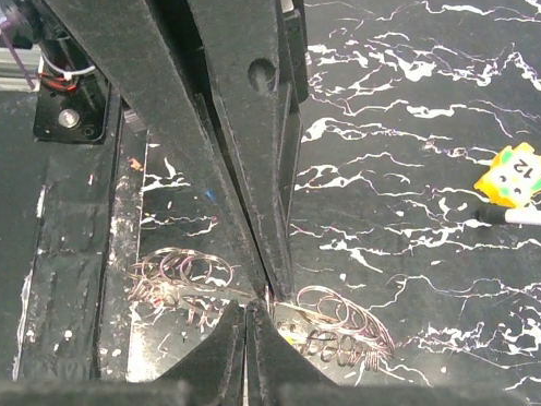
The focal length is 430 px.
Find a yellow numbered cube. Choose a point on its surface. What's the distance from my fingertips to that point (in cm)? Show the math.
Where the fingertips would meet: pixel (247, 310), depth ≈ 14.9 cm
Yellow numbered cube: pixel (514, 178), depth ≈ 42.9 cm
Ahead = object depth − fingertip depth = 42.9 − 14.9 = 28.0 cm
Right of the fingertips ≈ 26.7 cm
Down from the fingertips ≈ -9.5 cm
Straight-line distance = √(ahead² + right² + down²) = √(28.0² + 26.7² + (-9.5)²) = 39.8 cm
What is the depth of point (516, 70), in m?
0.484
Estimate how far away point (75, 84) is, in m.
0.431
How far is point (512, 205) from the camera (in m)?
0.425
